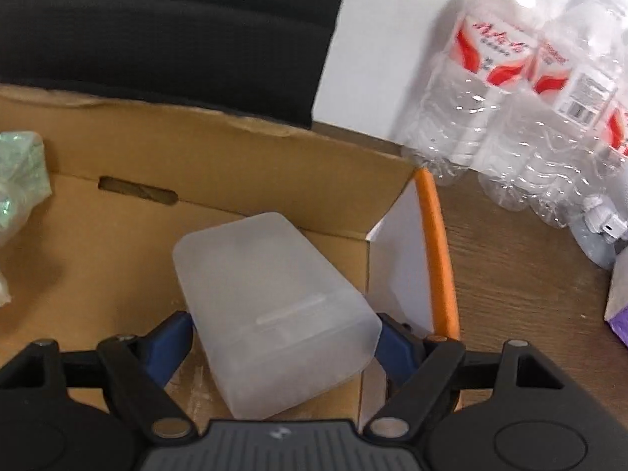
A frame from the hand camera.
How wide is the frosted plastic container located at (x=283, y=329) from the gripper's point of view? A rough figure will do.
2 in

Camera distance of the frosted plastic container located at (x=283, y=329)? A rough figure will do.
4 in

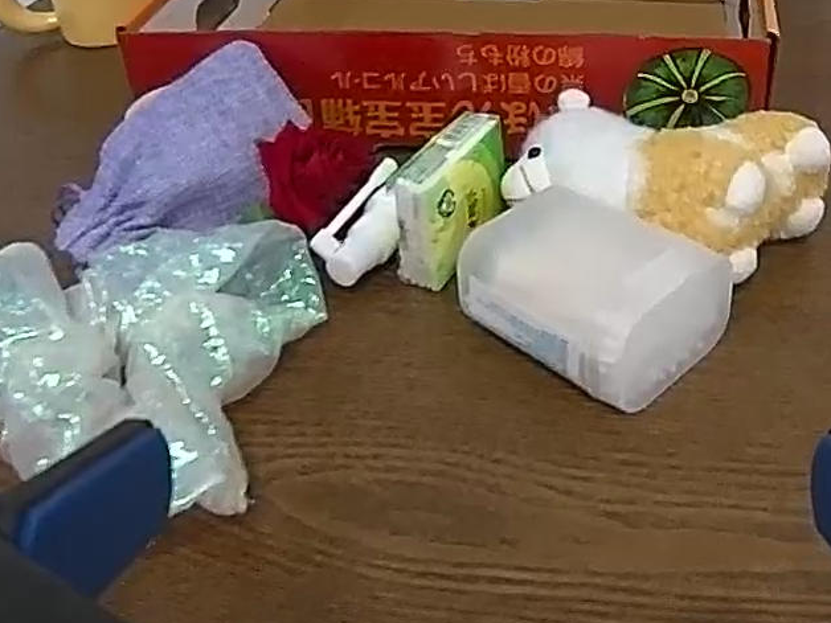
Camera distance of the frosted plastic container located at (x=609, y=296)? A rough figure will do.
13 in

